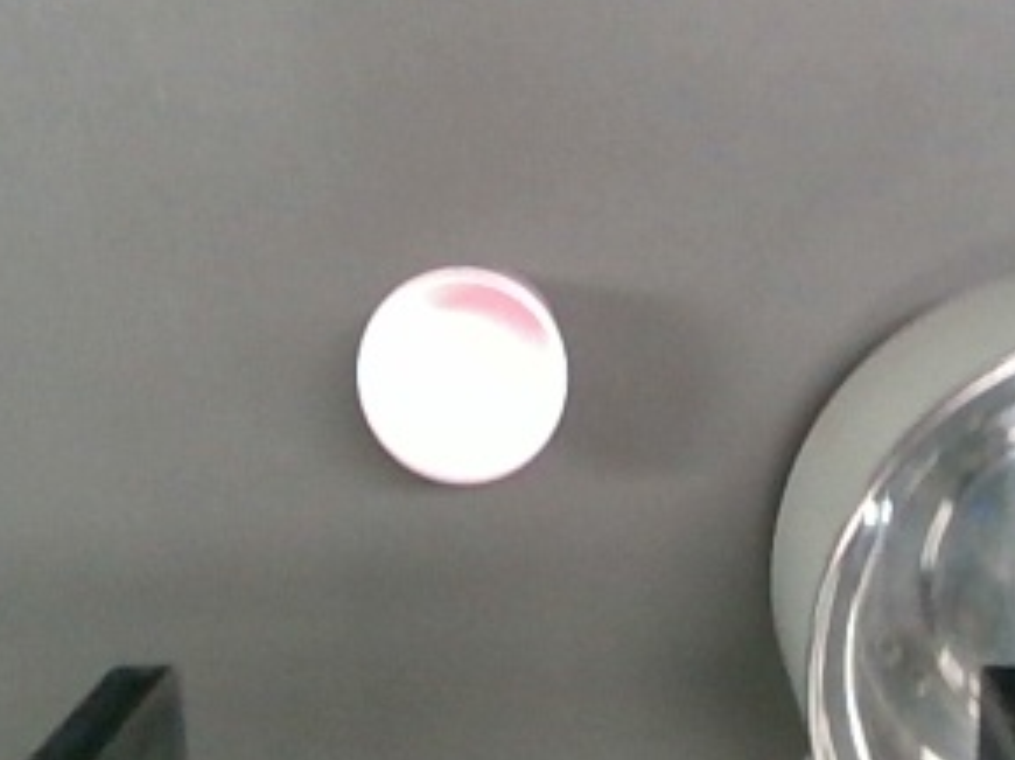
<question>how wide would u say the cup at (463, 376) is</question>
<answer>8.3cm or so.</answer>
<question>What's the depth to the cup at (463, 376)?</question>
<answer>Depth: 52.6cm.</answer>
